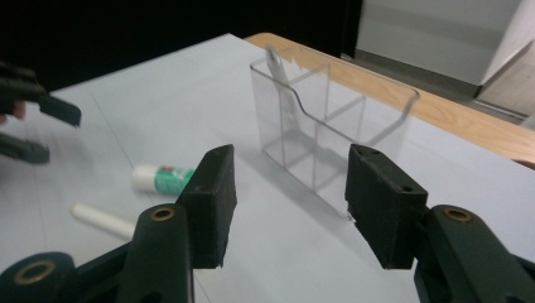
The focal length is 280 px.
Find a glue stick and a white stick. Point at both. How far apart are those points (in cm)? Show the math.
Glue stick: pixel (164, 179), depth ≈ 25.6 cm
White stick: pixel (83, 212), depth ≈ 25.1 cm
Offset across the image ≈ 7.9 cm
Depth offset = 25.6 − 25.1 = 0.5 cm
Distance = √(offset across the image² + depth offset²) = √(7.9² + 0.5²) = 7.9 cm
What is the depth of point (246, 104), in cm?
38.5
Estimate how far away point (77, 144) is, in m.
0.34
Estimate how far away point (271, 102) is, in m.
0.24
